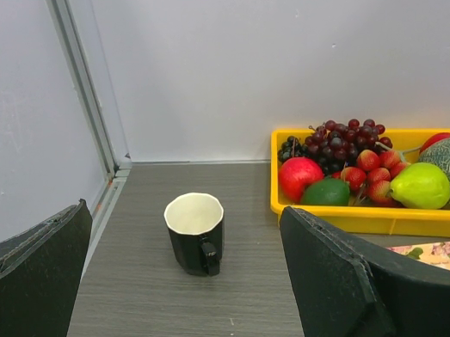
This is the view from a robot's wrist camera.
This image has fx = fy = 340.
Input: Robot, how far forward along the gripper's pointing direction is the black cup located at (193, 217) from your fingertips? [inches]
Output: 7.7
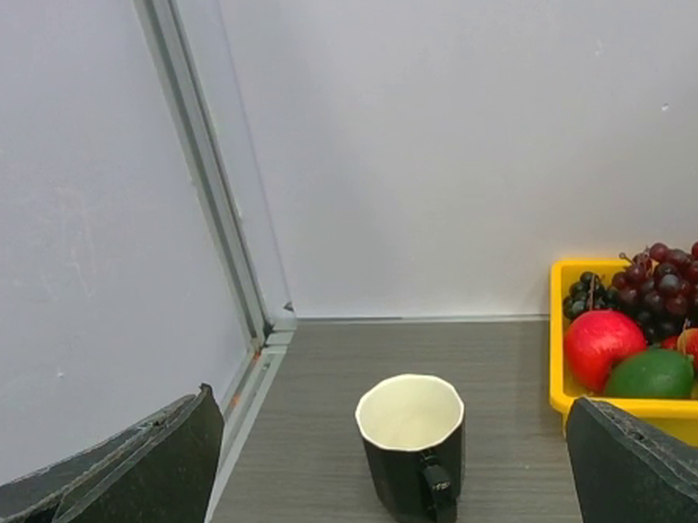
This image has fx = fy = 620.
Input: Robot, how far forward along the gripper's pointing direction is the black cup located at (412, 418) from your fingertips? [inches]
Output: 7.7
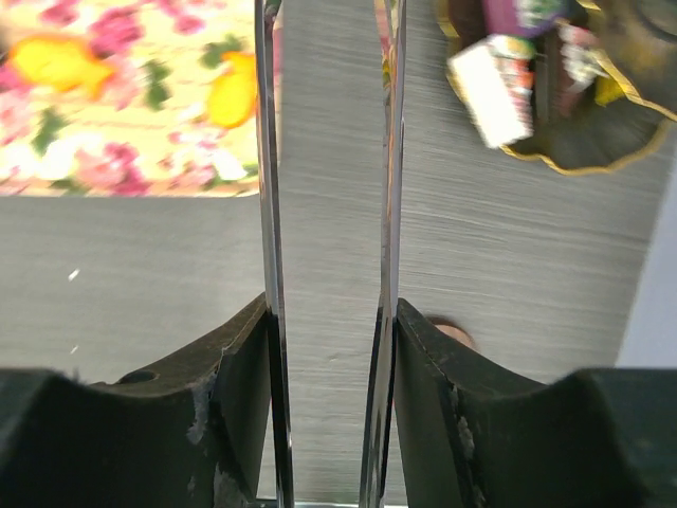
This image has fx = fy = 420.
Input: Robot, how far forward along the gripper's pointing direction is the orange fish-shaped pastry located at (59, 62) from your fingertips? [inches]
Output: 8.1
